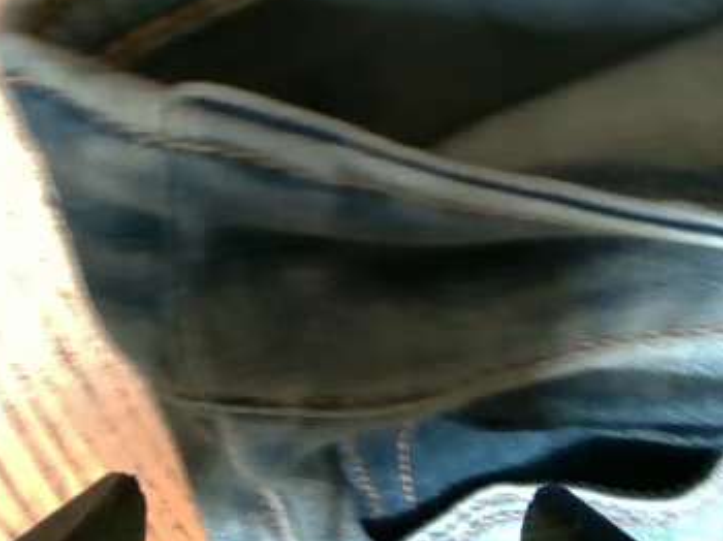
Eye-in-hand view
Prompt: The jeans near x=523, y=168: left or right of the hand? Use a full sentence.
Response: Horizontally, the jeans are offset from the gripper to the right.

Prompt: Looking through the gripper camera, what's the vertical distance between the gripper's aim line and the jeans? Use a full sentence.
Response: In the end effector frame, the vertical misalignment between the approach axis and the jeans is 45 millimetres up.

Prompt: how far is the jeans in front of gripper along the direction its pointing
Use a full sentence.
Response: The along-axis distance from the fingertips to the jeans works out to 16 millimetres.

